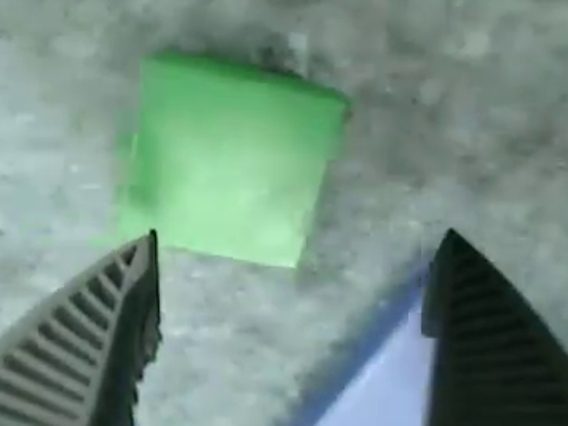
How far is the green square located at (233, 147) from where the picture was taken? A rough figure will do. -> 13 cm
Is the green square located at (233, 147)'s width bigger than 5 cm? Return a boolean. -> False
